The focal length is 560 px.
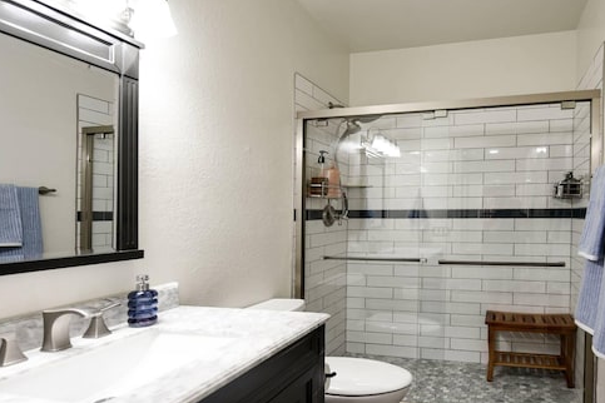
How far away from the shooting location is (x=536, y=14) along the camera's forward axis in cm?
359

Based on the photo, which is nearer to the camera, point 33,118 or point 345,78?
point 33,118

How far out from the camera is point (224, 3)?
2396 mm

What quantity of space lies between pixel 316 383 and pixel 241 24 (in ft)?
5.30

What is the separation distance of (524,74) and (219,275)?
9.15 feet

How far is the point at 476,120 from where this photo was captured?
3.24 m

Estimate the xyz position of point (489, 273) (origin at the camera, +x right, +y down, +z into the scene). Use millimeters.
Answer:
(1054, 409, 3257)

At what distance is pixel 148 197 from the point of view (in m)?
1.88

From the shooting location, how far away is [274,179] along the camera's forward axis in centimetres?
300

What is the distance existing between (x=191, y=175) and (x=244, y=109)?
0.60 m

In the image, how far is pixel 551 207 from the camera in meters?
3.10

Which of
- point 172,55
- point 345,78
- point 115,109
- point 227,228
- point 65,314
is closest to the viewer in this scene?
point 65,314

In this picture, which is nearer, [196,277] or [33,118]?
[33,118]

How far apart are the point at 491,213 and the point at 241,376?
7.55 feet

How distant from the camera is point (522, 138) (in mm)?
3172

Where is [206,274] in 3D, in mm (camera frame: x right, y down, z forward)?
(-386, 293, 2235)

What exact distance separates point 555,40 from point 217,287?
118 inches

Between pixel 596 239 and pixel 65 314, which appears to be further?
pixel 596 239

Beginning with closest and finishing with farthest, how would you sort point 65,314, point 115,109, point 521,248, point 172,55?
point 65,314
point 115,109
point 172,55
point 521,248

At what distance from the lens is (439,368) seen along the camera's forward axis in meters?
3.39

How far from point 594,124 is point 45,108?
8.56 feet

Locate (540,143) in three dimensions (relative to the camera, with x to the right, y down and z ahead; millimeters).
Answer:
(1276, -312, 3124)

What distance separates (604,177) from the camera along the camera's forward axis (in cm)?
214
